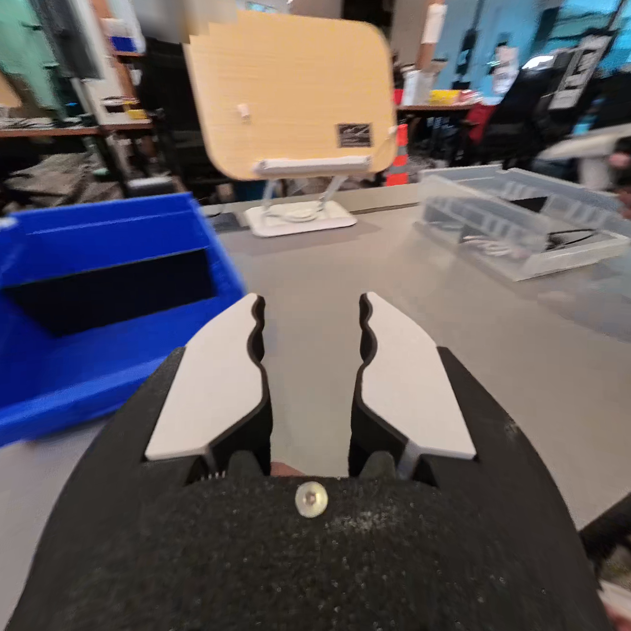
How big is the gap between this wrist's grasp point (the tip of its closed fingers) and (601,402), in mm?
317

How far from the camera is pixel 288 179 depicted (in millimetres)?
2366

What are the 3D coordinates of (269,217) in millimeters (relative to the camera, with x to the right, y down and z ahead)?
(-104, -222, 596)

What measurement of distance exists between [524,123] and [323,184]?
195.6 cm

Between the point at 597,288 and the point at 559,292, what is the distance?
0.07 m

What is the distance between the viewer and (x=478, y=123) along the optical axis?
2436 millimetres

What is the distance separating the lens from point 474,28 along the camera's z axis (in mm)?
4727

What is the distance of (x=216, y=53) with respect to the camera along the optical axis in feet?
1.29

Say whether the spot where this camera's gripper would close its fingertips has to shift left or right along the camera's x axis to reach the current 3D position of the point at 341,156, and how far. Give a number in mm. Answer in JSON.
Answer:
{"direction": "right", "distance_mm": 48}

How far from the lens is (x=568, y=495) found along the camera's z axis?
19.7 cm

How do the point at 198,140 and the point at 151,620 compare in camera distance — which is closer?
the point at 151,620

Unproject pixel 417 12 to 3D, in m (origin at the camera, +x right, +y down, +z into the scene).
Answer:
(1.813, -5.358, 4.689)

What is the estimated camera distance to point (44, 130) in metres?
1.55

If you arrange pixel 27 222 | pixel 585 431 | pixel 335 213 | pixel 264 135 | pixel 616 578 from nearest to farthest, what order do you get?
pixel 616 578
pixel 585 431
pixel 27 222
pixel 264 135
pixel 335 213

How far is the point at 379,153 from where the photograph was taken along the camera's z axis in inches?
19.57

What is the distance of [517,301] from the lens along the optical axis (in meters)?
0.38

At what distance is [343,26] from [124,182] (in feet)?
7.77

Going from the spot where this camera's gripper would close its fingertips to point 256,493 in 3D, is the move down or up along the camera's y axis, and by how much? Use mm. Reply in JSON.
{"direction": "down", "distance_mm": 43}

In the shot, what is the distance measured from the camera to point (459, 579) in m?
0.04

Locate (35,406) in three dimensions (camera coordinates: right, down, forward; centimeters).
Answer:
(-19.6, 6.4, 18.5)

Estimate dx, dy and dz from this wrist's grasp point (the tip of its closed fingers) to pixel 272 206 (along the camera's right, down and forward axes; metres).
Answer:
(-0.101, -0.252, 0.496)

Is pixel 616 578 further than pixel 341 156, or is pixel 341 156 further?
pixel 341 156

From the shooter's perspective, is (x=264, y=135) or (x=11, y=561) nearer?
(x=11, y=561)

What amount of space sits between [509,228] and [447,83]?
6632 millimetres

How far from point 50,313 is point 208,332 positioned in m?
0.31

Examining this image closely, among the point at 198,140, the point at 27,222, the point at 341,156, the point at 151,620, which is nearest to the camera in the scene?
the point at 151,620

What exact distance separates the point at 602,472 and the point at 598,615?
0.26m
